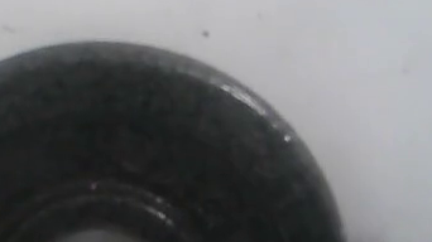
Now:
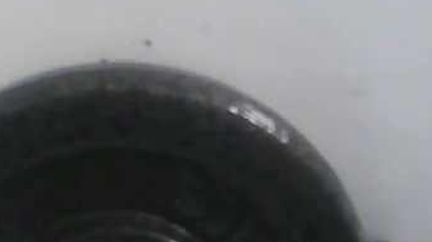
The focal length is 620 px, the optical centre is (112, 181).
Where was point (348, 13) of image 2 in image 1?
[356, 10]
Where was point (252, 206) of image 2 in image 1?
moved
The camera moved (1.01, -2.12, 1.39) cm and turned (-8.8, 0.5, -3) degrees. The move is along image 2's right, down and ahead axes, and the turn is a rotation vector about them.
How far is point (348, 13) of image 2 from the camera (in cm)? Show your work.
Same point in image 1: (356, 10)
Lens distortion: small
Corrected for the turn = (356, 10) rotated by (8.8, -0.5, 3) degrees = (375, -83)
Shift in y = -83 - 13 = -96 px
Pixels from centre = -83 - 181 = -264 px
Depth = (focal length * move down - pixels from centre * move ahead) / shift = (620 * (-2.12) - (-264) * 1.39) / (-96) = (-1314.4 - (-366.96)) / (-96) = -947.44 / (-96) = 9.9 cm
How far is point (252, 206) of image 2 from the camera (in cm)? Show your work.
Same point in image 1: it moved, so can't triangulate
Depth: about 9.5 cm
